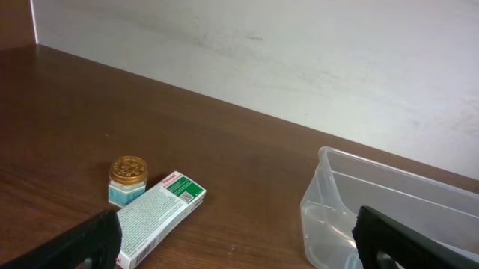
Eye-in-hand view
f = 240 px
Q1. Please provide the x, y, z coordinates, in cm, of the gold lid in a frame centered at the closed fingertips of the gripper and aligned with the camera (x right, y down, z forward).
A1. (-12.1, 0.4, 17.0)

